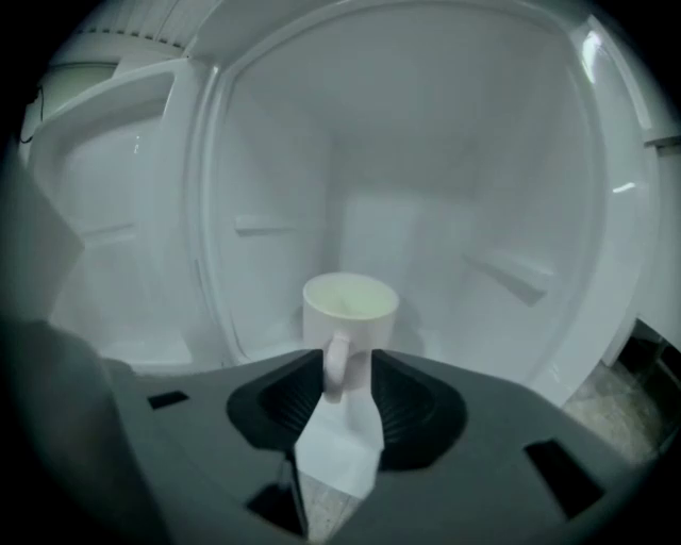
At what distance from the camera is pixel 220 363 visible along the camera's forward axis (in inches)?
6.70

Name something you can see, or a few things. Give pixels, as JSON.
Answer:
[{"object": "white cupboard", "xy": [448, 170]}, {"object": "cup", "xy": [351, 311]}]

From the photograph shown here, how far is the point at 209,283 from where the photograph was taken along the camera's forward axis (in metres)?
0.135

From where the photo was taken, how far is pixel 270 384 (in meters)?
0.056

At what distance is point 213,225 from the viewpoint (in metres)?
0.126

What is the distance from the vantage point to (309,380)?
0.083 metres

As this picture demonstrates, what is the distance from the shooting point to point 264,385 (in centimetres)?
5.4

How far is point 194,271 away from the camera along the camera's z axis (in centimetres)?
12.6
